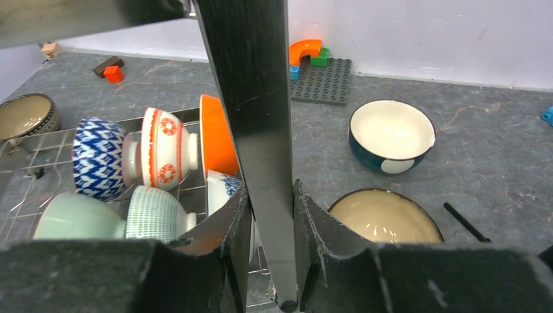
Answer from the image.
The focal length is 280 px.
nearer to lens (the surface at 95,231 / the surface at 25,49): the surface at 95,231
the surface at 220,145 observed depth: 33 centimeters
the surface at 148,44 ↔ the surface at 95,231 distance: 53 centimeters
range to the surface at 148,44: 66 centimeters
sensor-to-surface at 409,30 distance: 49 centimeters
